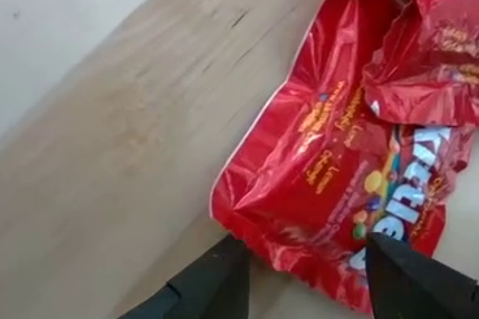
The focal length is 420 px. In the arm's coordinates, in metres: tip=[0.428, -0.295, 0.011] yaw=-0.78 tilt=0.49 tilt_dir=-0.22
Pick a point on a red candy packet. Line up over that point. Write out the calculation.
Red candy packet: at (335, 177)
Going straight down, the gripper lands at: (309, 249)
Offset right in the image ~ 0.004 m
Offset up in the image ~ 0.019 m
Image right, in the arm's axes = (cos(yaw), sin(yaw)) = (cos(-0.78), sin(-0.78)) = (0.711, -0.703)
Image up, in the arm's axes = (-sin(yaw), cos(yaw)) = (0.703, 0.711)
Move = offset right * image right + offset up * image up = 0.004 * (0.711, -0.703) + 0.019 * (0.703, 0.711) = (0.016, 0.011) m
Goal = tip + move = (0.428, -0.295) + (0.016, 0.011) = (0.444, -0.284) m
Distance to move = sqrt(0.016**2 + 0.011**2) = 0.019 m
Lined up already (within 0.02 m)? 0.019 < 0.02, so yes
